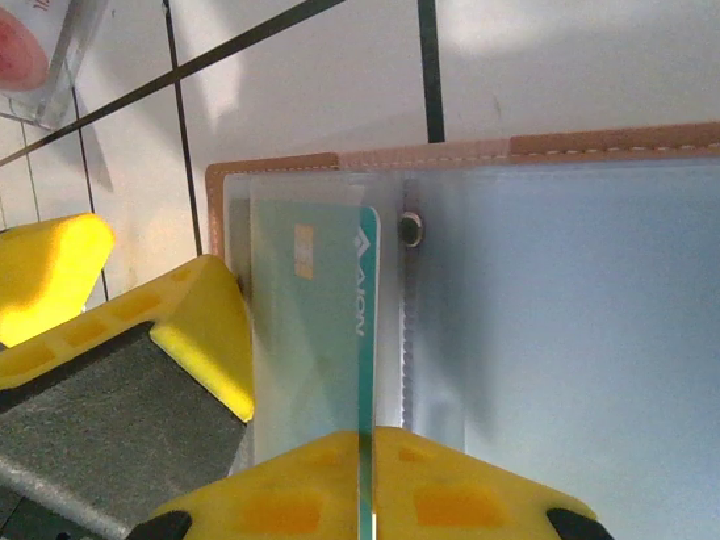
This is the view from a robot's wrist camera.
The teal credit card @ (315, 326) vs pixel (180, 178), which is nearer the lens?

teal credit card @ (315, 326)

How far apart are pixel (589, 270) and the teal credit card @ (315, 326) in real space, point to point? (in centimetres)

5.2

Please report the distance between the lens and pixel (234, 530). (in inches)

2.4

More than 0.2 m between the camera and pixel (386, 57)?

No.

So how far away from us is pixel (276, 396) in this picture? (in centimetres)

11.7

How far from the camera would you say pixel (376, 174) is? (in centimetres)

10.5

